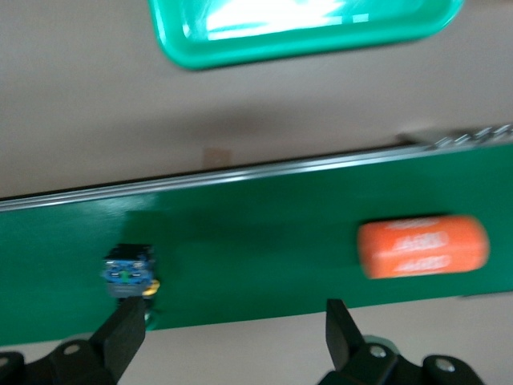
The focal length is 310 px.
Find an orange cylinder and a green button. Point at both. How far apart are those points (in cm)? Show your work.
Orange cylinder: pixel (423, 247), depth ≈ 25.2 cm
Green button: pixel (129, 272), depth ≈ 27.0 cm
Gap across the image ≈ 24.9 cm
Depth gap = 27.0 − 25.2 = 1.8 cm
Straight-line distance = √(gap across the image² + depth gap²) = √(24.9² + 1.8²) = 25.0 cm
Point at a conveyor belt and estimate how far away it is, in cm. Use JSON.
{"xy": [265, 241], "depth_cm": 27.7}
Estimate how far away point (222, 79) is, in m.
0.293
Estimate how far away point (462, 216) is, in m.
0.268
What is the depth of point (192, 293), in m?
0.296
